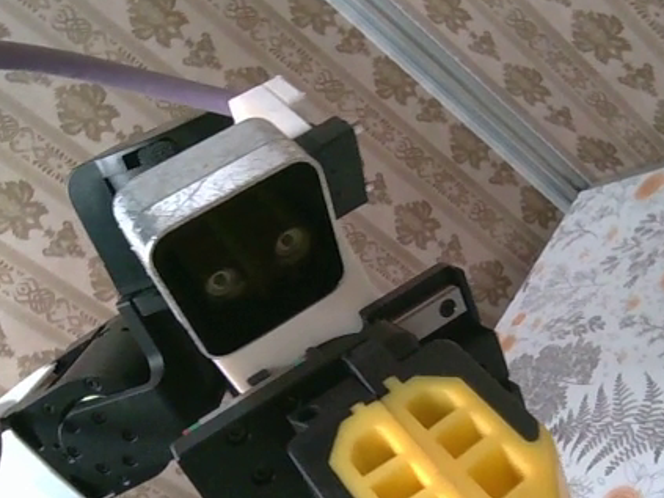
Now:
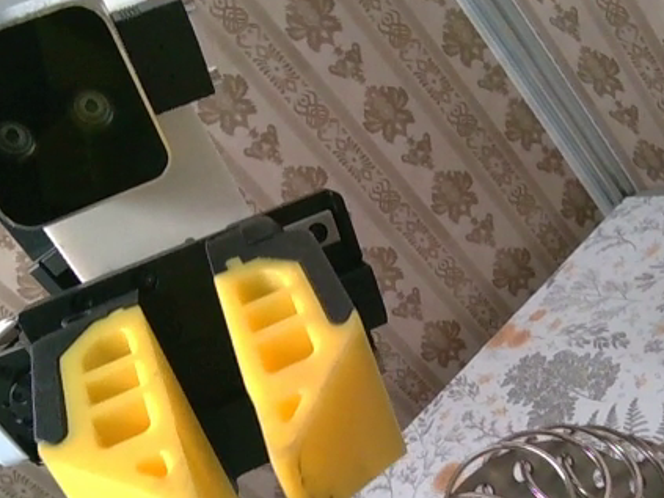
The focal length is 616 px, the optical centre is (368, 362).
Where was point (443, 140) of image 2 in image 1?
[396, 176]
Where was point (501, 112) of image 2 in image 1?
[444, 139]
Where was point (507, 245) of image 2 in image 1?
[478, 260]
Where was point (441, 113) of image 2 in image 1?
[388, 152]
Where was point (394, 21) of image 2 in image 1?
[327, 78]
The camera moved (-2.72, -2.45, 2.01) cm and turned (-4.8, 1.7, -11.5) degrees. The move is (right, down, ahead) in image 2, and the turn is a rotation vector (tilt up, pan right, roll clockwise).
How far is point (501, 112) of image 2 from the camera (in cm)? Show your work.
Same point in image 1: (444, 139)
Lens distortion: small
With the camera's turn undone = (444, 139) rotated by (4.8, -1.7, 11.5) degrees = (477, 99)
Shift in x = 477 − 501 = -24 px
Pixels from centre = 477 − 368 = 109 px
Depth = (focal length × move right − pixels from centre × move ahead) / shift = (616 × (-2.72) − 109 × 2.01) / (-24) = (-1675.52 − 219.09) / (-24) = -1894.61 / (-24) = 78.9 cm
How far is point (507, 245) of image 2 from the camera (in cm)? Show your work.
Same point in image 1: (478, 260)
Lens distortion: small
With the camera's turn undone = (478, 260) rotated by (4.8, -1.7, 11.5) degrees = (484, 230)
Shift in x = 484 − 507 = -23 px
Pixels from centre = 484 − 368 = 116 px
Depth = (focal length × move right − pixels from centre × move ahead) / shift = (616 × (-2.72) − 116 × 2.01) / (-23) = (-1675.52 − 233.16) / (-23) = -1908.68 / (-23) = 83.0 cm
